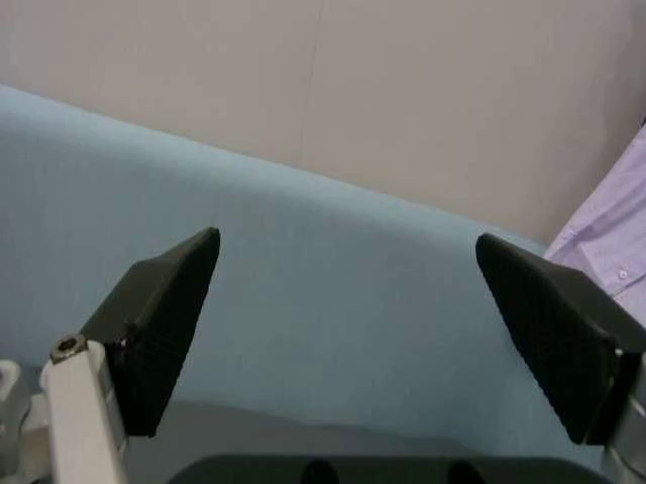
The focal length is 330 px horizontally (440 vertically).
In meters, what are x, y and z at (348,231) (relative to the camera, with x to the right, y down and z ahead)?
(0.055, -0.019, 0.643)

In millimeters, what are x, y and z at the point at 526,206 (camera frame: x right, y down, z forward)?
(491, -68, 775)

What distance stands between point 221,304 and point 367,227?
31.6 cm

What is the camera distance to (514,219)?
0.783 metres

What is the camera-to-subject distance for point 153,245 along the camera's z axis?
62.8 cm

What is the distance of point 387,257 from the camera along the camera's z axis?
675 mm

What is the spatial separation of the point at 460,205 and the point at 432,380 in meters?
0.311

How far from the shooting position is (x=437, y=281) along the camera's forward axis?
68.9cm

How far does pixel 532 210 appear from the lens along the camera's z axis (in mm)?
778

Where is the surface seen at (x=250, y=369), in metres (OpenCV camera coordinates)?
(-0.149, 0.201, 0.699)

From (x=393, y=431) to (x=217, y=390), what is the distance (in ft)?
1.336

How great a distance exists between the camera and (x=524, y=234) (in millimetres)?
793

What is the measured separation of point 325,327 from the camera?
27.30 inches

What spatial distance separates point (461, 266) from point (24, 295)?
0.883m

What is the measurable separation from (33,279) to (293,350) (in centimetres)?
52.2

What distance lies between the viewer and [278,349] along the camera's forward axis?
27.29 inches

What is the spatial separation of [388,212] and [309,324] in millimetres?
238

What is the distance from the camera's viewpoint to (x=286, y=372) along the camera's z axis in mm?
709
